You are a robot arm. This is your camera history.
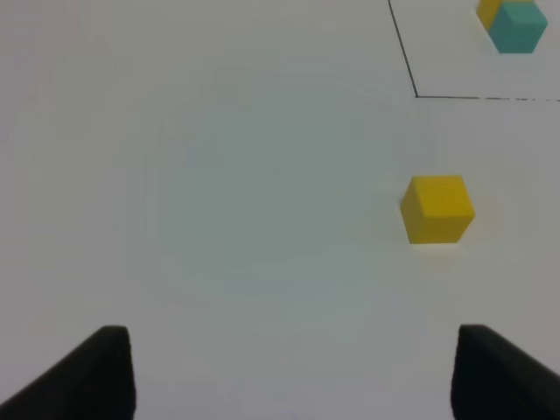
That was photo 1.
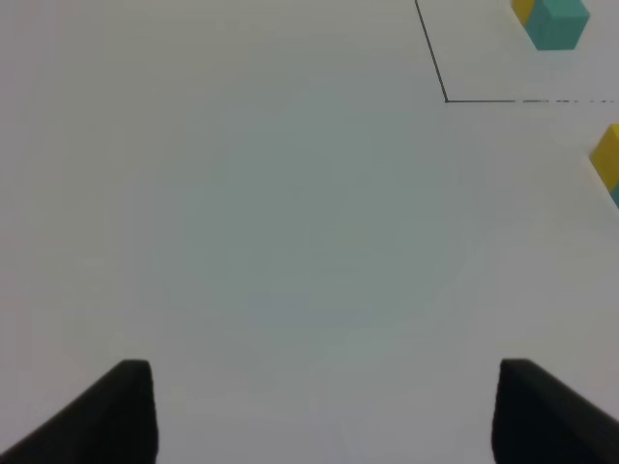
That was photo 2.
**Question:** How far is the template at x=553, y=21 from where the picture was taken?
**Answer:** about 49.6 centimeters

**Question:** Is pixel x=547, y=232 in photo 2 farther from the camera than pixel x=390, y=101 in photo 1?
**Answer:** no

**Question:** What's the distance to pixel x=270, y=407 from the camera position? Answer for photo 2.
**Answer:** about 30.3 centimeters

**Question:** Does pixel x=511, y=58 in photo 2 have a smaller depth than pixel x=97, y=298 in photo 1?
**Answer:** no

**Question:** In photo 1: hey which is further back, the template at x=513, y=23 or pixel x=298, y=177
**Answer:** the template at x=513, y=23

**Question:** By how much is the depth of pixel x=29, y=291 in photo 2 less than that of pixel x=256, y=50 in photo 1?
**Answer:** 15.7 centimeters

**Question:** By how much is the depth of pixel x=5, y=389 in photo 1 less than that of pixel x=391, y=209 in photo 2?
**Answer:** 9.8 centimeters

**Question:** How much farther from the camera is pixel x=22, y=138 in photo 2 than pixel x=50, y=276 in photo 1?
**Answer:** 8.0 centimeters

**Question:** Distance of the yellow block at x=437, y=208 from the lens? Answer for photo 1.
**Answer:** about 35.6 centimeters

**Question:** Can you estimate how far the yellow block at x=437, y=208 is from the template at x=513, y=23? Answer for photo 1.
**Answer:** about 24.8 centimeters

